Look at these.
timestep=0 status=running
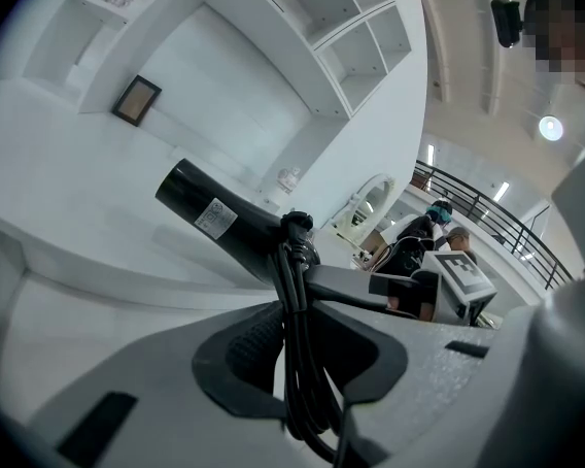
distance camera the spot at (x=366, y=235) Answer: 185cm
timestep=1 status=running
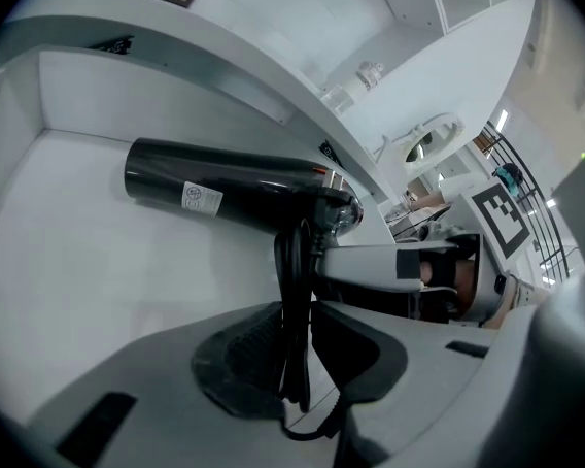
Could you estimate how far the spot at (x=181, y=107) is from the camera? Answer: 9cm
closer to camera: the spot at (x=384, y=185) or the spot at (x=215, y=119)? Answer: the spot at (x=215, y=119)
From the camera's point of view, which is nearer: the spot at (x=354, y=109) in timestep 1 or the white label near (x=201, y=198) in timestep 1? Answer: the white label near (x=201, y=198) in timestep 1
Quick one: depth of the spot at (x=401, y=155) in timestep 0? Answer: 130cm
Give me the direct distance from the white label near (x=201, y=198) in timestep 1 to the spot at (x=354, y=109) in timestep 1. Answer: 92cm
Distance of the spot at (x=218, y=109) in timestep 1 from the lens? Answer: 11cm
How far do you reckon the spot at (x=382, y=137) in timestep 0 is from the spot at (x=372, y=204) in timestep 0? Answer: 78cm
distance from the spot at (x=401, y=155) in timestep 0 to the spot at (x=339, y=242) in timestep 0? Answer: 136cm
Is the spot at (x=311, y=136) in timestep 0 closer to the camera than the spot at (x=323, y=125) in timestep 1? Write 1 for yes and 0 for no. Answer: 0
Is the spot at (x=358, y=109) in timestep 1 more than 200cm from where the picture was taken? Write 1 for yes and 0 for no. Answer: 0
